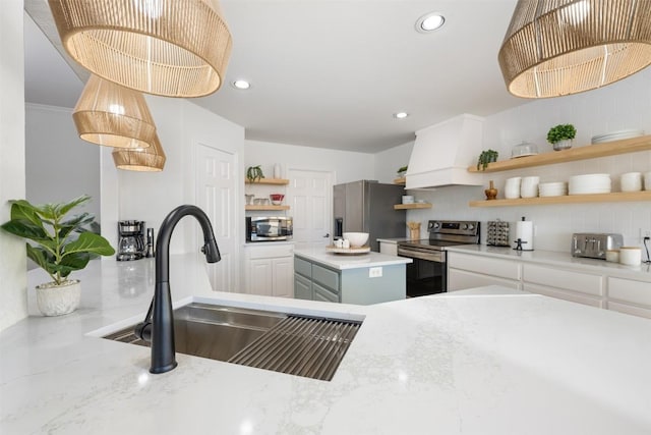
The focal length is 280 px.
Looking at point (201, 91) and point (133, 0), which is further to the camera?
point (201, 91)

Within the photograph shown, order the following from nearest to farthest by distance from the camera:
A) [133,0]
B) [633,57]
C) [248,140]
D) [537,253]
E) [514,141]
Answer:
[133,0] < [633,57] < [537,253] < [514,141] < [248,140]

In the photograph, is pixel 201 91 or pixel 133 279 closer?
pixel 201 91

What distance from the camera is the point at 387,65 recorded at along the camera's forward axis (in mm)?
2285

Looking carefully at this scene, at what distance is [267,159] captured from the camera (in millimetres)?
4617

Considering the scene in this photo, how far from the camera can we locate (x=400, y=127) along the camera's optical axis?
3.87 metres

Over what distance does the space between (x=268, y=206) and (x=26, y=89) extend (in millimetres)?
2828

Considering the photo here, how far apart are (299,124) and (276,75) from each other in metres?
1.29

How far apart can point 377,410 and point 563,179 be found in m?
3.25

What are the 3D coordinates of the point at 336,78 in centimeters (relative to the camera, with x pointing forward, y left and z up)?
(251, -9, 123)

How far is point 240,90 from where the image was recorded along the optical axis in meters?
2.75

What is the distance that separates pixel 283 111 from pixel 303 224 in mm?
2096

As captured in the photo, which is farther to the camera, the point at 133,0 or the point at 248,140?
the point at 248,140

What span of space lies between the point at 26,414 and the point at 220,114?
339 cm

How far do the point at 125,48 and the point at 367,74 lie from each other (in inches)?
76.7

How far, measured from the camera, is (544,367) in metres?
0.66

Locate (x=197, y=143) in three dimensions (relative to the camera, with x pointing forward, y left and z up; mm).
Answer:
(3146, 1421, 827)

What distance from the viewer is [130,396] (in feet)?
1.82

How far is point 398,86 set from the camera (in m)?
2.64

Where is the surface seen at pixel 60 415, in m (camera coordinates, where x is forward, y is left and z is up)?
(0.50, 0.47, -0.35)

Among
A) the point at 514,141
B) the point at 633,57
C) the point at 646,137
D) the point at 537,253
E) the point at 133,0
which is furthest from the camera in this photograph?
the point at 514,141

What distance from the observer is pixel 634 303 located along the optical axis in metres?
1.86

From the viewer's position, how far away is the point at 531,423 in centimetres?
49
